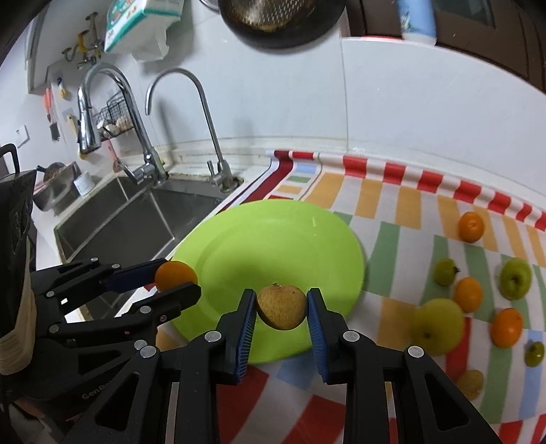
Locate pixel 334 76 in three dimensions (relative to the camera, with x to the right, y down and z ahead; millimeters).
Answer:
(96, -240, 292)

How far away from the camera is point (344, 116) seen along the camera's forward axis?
332 mm

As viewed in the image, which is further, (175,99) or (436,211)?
(175,99)

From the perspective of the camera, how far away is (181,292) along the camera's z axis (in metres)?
0.135

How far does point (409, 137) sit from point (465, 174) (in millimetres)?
120

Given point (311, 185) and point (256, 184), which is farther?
point (256, 184)

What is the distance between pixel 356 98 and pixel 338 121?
57 mm

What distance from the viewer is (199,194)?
18.09 inches

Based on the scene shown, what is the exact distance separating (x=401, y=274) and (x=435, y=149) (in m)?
0.232

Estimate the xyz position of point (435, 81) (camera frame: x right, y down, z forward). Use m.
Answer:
(0.236, -0.215, 0.209)

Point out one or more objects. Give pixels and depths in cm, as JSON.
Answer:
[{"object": "brownish fruit", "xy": [282, 307], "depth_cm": 10.3}]

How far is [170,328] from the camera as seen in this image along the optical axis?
199mm

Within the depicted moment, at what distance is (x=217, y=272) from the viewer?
24.5 centimetres

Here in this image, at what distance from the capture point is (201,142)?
0.530 m

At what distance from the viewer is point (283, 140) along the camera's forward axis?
1.379ft

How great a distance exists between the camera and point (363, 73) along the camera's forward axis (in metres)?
0.265

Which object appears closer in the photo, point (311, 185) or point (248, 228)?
point (248, 228)

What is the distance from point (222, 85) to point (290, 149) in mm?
208
